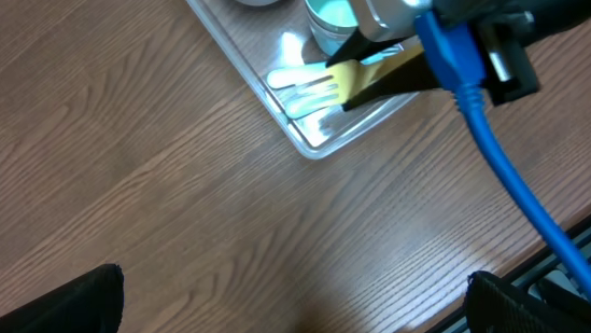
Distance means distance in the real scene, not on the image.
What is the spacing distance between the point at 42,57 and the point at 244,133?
0.281 metres

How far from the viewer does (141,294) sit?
0.439m

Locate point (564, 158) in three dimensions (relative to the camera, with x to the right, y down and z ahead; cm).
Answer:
(31.6, -0.9, 40.5)

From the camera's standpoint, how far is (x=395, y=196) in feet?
1.374

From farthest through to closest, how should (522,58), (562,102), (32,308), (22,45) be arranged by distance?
(22,45)
(562,102)
(522,58)
(32,308)

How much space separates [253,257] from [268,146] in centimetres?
13.7

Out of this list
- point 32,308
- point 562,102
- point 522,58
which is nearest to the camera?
point 32,308

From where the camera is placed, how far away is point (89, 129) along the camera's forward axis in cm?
44.0

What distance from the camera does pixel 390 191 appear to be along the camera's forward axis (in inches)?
16.49

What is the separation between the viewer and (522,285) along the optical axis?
397 millimetres

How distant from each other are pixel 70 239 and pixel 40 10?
29.7 cm

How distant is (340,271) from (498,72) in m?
0.321

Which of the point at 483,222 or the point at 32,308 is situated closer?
the point at 32,308

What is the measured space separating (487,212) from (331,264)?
0.639 feet

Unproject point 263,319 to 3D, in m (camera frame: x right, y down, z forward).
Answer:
(-0.040, 0.187, 0.431)

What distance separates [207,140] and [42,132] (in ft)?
0.709

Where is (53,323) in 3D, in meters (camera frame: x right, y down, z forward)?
(-0.048, 0.031, 0.070)

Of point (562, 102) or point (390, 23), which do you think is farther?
point (562, 102)

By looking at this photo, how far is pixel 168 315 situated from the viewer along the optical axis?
0.438 meters

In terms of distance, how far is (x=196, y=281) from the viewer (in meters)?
0.435

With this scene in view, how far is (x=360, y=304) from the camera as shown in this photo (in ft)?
1.388

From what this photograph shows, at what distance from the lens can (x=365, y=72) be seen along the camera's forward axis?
22.4 cm

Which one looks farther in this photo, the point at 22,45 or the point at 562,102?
the point at 22,45
